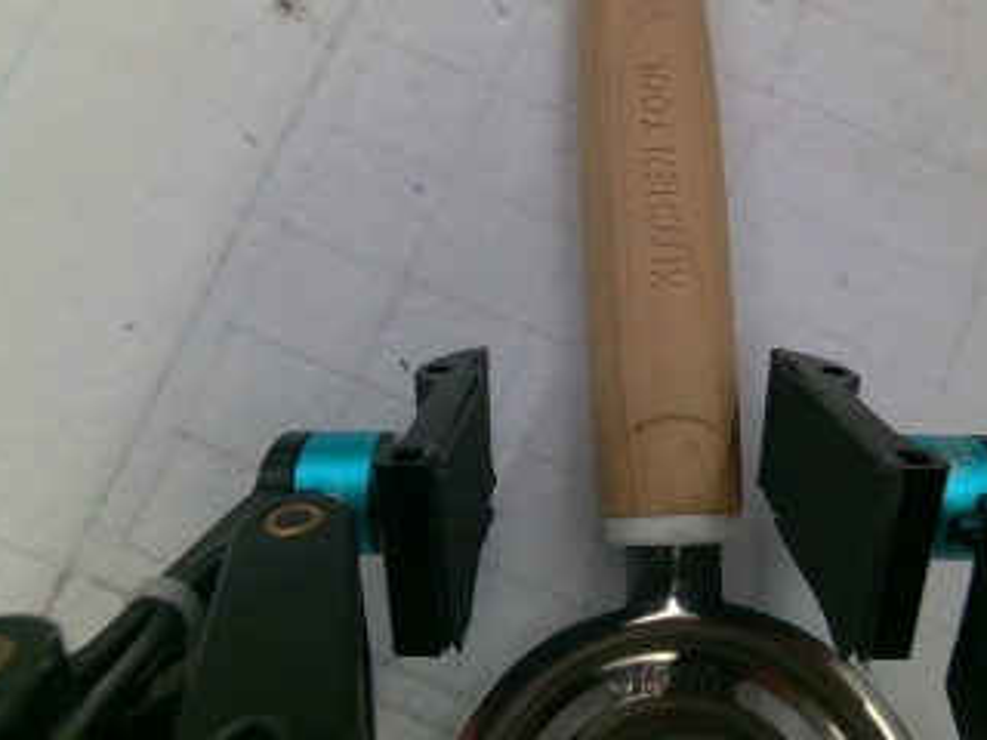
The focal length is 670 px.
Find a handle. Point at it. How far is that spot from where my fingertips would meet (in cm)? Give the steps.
Where the fingertips would meet: at (621, 414), depth ≈ 11.4 cm
Handle: at (661, 337), depth ≈ 9.9 cm
Ahead = object depth - fingertip depth = 9.9 - 11.4 = -1.5 cm
Right of the fingertips ≈ 0.5 cm
Down from the fingertips ≈ -1.2 cm
Total distance = √(ahead² + right² + down²) = √((-1.5)² + 0.5² + (-1.2)²) = 2.0 cm
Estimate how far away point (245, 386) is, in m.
0.11
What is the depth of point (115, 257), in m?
0.12
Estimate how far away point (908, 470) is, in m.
0.07
